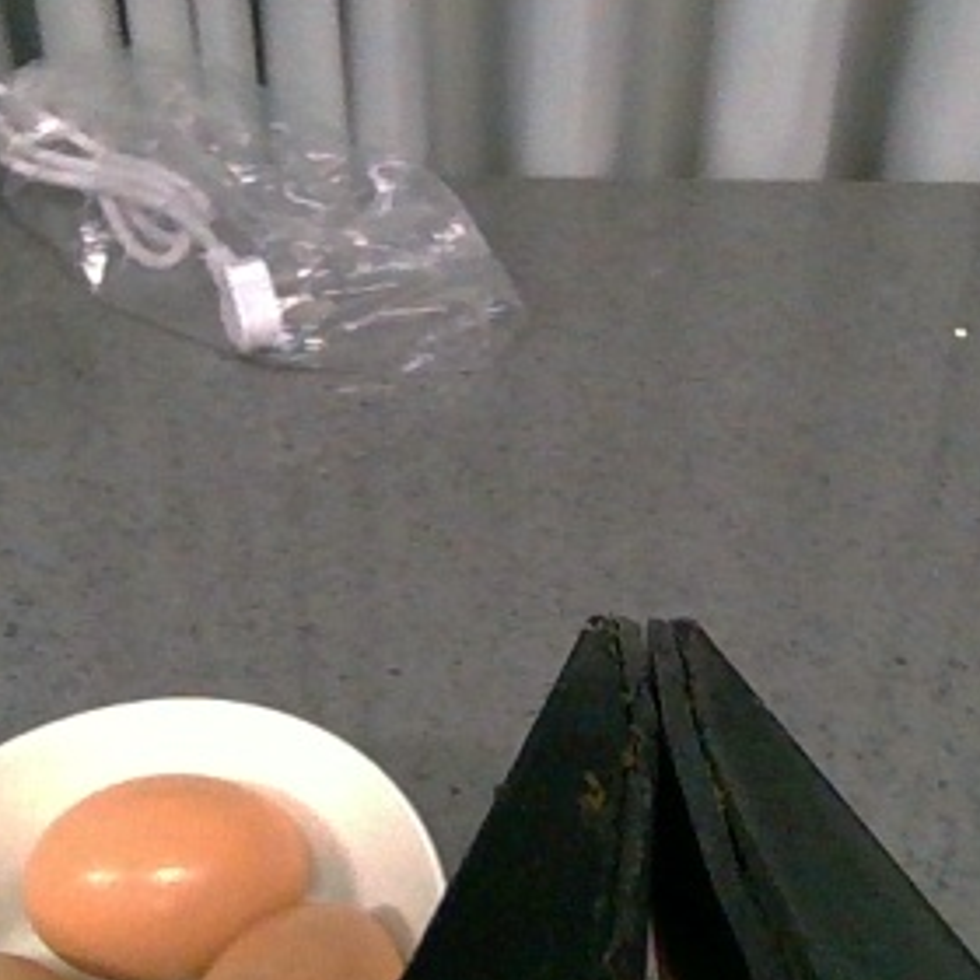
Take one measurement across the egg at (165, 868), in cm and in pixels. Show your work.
Actual size ≈ 5.1 cm
Edges: (55, 951), (265, 795)
Apparent size = sqrt((265 - 55)^2 + (951 - 795)^2) = 262 px
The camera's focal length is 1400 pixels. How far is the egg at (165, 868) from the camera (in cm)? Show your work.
Distance from the camera = focal length * actual size / apparent size = 1400 * 5.1 / 262 = 27.3 cm
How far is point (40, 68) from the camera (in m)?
0.598
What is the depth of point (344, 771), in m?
0.298
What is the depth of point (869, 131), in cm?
66.8
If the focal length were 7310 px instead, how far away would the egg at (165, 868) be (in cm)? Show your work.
Distance from the camera = focal length * actual size / apparent size = 7310 * 5.1 / 262 = 142.3 cm
